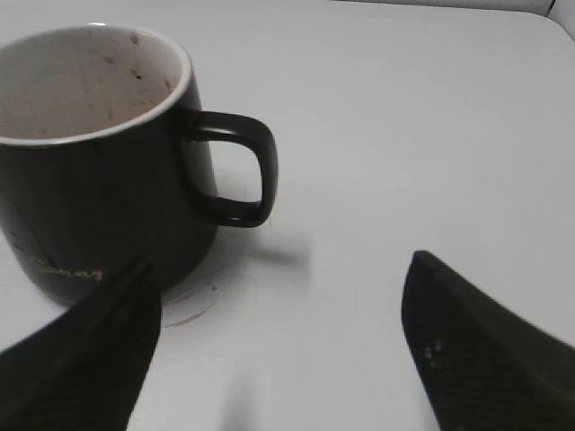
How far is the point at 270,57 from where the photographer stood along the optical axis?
1.117 ft

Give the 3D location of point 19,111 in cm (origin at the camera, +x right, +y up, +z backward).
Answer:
(-10.6, 3.5, -17.5)

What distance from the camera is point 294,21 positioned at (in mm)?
387

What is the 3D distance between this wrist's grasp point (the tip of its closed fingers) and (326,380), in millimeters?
66

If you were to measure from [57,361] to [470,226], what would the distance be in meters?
0.203

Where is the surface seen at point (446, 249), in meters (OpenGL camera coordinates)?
(0.077, -0.024, -0.216)

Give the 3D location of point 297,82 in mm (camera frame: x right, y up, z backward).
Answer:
(6, 85, -317)

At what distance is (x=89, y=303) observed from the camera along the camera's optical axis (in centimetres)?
9.2

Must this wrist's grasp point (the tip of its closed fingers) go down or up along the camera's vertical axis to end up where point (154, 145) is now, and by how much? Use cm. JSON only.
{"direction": "up", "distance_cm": 4.4}

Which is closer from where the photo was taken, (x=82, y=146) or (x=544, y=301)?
(x=82, y=146)

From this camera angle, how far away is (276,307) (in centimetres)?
18.9

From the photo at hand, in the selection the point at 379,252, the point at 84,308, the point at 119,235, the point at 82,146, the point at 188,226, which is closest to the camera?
the point at 84,308

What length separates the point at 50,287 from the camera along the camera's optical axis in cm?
17.6

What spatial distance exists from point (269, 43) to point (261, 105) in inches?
3.51

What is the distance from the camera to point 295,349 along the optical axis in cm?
17.6

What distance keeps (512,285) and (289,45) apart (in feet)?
0.808

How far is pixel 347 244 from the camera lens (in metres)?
0.215

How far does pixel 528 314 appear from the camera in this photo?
7.60 inches

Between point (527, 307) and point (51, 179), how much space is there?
0.195 m

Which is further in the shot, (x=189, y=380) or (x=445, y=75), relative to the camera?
(x=445, y=75)

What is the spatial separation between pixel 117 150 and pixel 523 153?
23.7 centimetres

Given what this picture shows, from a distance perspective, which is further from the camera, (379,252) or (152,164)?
(379,252)

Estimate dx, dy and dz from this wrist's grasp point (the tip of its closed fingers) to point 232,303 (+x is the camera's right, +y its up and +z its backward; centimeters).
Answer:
(-2.3, -1.9, -6.8)

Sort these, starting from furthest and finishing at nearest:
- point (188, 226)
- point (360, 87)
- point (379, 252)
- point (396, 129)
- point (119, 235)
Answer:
point (360, 87), point (396, 129), point (379, 252), point (188, 226), point (119, 235)

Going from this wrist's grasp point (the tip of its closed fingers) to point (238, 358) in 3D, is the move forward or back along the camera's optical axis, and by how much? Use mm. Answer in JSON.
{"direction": "forward", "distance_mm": 51}

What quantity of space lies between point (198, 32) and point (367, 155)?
0.632 ft

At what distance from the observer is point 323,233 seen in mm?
219
